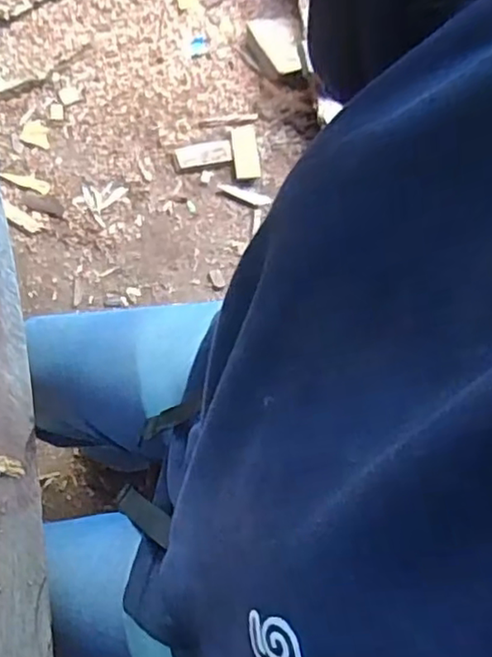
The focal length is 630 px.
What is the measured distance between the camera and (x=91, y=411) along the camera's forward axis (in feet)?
2.041

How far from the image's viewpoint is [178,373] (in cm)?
56.8

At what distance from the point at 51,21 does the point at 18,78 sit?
0.479 ft

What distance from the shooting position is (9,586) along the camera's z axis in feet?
1.376

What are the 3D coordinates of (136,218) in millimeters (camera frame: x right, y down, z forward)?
(-251, -234, 1390)

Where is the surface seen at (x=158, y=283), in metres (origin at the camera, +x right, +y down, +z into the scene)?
(-0.194, -0.090, 1.330)

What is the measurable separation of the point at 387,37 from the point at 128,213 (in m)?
1.107

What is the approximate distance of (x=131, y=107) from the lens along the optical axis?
1526 mm

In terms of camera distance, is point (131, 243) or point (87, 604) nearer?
point (87, 604)

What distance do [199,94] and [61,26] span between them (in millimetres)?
354

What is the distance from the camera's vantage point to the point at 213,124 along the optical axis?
1.552m

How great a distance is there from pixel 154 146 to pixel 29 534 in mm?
1188

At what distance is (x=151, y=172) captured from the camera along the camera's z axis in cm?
145.1

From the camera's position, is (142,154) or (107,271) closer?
(107,271)

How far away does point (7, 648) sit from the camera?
0.400 meters

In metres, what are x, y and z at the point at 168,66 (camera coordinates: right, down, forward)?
(-0.204, -0.614, 1.580)

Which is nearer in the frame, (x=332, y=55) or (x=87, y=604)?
(x=332, y=55)

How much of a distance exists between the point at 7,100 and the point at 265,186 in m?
0.614

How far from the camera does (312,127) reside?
1596mm

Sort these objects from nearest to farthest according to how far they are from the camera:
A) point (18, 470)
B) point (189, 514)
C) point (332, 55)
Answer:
point (189, 514) → point (332, 55) → point (18, 470)

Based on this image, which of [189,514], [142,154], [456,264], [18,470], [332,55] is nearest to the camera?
[456,264]

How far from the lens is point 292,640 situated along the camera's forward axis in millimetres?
190

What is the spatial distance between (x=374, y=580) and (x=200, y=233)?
1282mm
